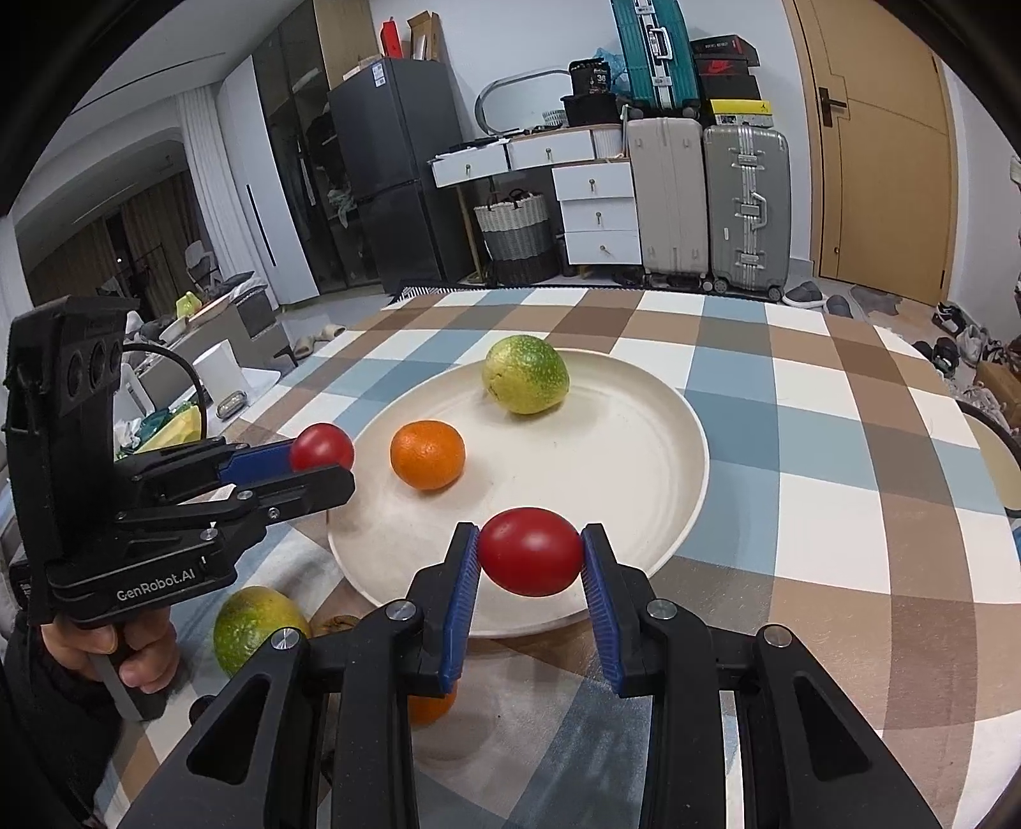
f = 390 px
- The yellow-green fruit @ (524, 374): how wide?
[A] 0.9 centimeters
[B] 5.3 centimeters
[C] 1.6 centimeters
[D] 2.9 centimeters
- B
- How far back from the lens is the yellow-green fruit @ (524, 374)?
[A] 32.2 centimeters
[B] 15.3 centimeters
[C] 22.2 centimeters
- C
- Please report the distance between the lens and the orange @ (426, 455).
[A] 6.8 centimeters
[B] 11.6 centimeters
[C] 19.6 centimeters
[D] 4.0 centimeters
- C
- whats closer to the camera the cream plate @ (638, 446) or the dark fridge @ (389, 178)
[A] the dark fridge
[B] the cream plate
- B
